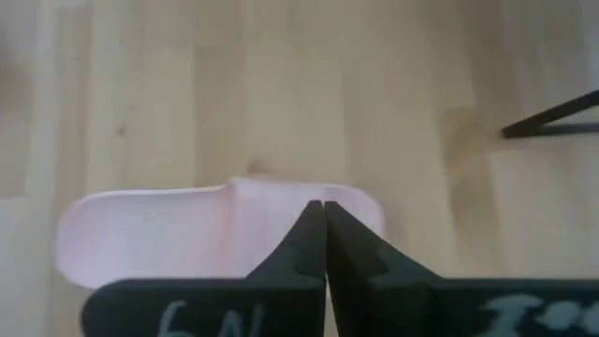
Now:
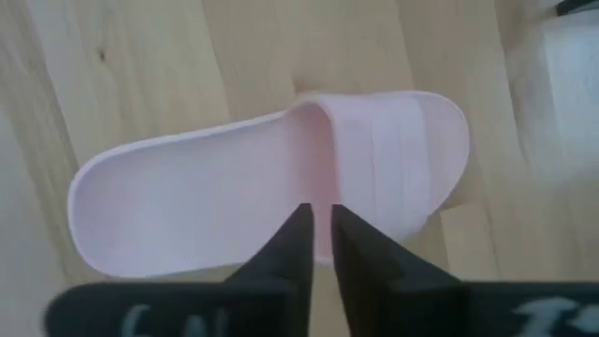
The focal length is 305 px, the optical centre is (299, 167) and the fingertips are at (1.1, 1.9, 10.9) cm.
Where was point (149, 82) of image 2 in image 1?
[144, 152]
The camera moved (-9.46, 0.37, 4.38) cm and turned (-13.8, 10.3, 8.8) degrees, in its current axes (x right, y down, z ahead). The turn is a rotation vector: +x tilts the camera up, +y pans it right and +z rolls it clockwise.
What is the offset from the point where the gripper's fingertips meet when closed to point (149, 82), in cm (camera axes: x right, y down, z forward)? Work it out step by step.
In image 1: (144, 152)
Lens distortion: small
With the camera's turn undone = (144, 152) rotated by (13.8, -10.3, -8.8) degrees = (53, 103)
Shift in x = 53 - 149 = -96 px
Pixels from centre = 53 - 299 = -246 px
Depth = (focal length · move right - pixels from centre · move ahead) / shift = (305 · (-9.46) - (-246) · 4.38) / (-96) = (-2885.3 - (-1077.48)) / (-96) = -1807.82 / (-96) = 18.8 cm
Right of the camera = (x - centre x) · depth / focal length = (149 - 299) · 18.8 / 305 = -9.2 cm
Down from the camera = (y - centre y) · depth / focal length = (82 - 167) · 18.8 / 305 = -5.2 cm
Offset = (right, down, depth) - fingertips = (-9.2, -5.2, 18.8) - (1.1, 1.9, 10.9) = (-10.3, -7.1, 7.9) cm
If I closed now, would that point be between the fingertips? no
